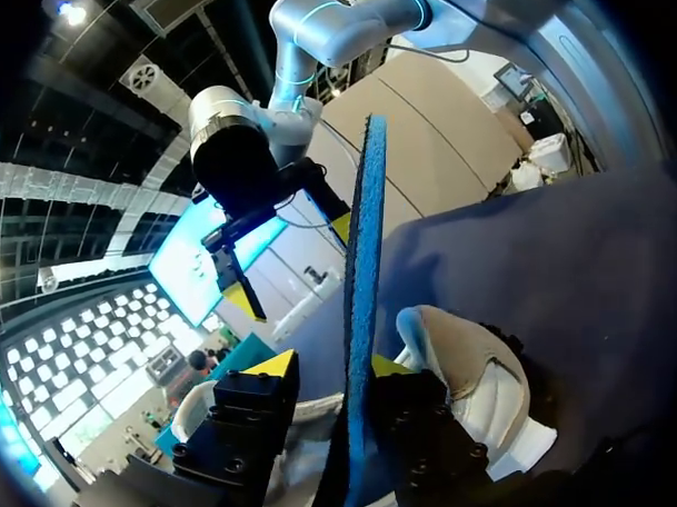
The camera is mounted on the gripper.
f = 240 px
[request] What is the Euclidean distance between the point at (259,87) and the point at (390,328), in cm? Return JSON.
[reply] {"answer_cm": 589.9}
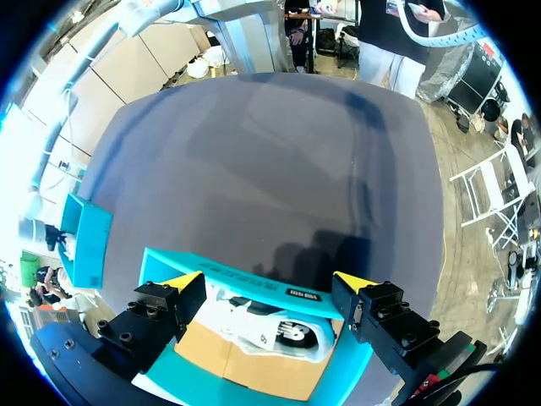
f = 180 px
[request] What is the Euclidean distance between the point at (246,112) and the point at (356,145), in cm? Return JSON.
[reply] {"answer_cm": 31.8}
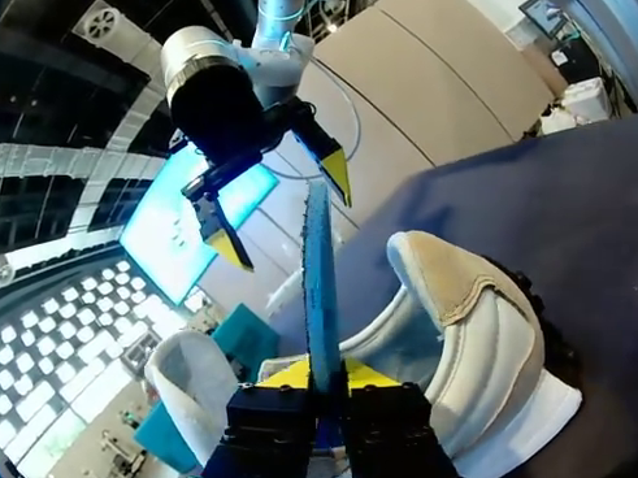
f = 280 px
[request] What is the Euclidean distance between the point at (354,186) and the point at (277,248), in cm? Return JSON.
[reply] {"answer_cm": 82.9}
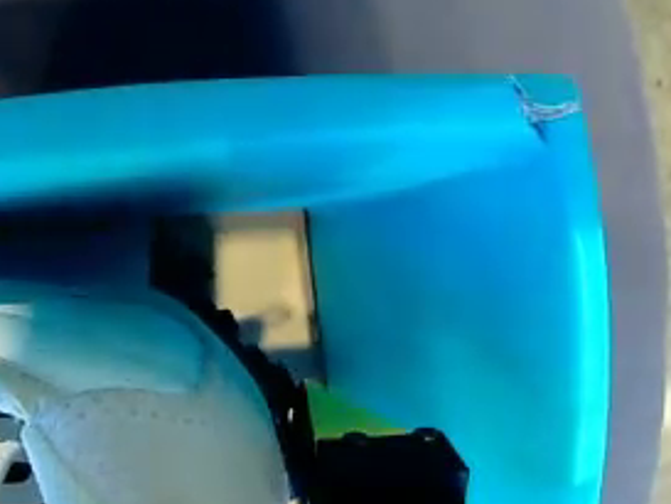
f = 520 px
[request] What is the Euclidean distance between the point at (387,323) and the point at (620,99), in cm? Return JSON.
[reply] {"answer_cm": 22.8}
